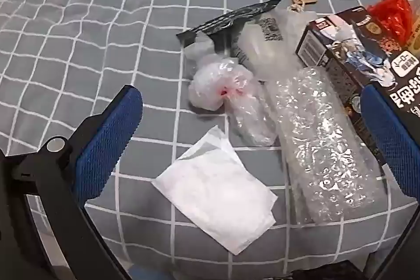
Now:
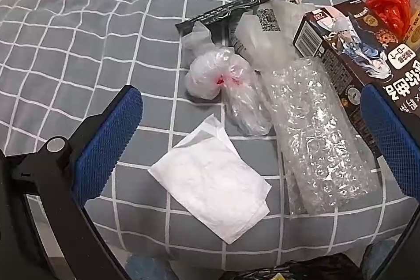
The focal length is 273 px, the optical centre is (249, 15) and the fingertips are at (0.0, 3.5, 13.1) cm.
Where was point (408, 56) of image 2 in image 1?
[411, 63]
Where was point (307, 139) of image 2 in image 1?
[313, 149]
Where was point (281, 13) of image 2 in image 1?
[284, 23]
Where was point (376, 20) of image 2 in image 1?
[379, 28]
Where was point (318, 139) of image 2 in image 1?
[324, 149]
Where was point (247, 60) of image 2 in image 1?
[250, 71]
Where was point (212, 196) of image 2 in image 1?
[217, 208]
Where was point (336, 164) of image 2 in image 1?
[342, 174]
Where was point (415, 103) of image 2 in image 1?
out of view
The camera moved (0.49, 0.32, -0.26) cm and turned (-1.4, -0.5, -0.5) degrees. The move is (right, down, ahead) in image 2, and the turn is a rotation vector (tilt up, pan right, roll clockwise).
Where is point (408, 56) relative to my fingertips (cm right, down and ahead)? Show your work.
Same point in image 1: (411, 63)
Lens distortion: too large to triangulate
Estimated depth ~ 24.5 cm
Right of the camera ~ 16.4 cm
Down from the camera ~ 4.3 cm
From the fingertips = (right, down, depth) - fingertips = (16.4, 4.3, 24.5) - (0.0, 3.5, 13.1) = (16.4, 0.8, 11.4) cm
Would closing now pinch that exact spot? no
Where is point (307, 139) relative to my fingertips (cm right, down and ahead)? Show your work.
Same point in image 1: (313, 149)
Lens distortion: too large to triangulate
Estimated depth ~ 19.8 cm
Right of the camera ~ 4.6 cm
Down from the camera ~ 9.9 cm
From the fingertips = (right, down, depth) - fingertips = (4.6, 9.9, 19.8) - (0.0, 3.5, 13.1) = (4.6, 6.4, 6.7) cm
Would closing now pinch that exact spot? no
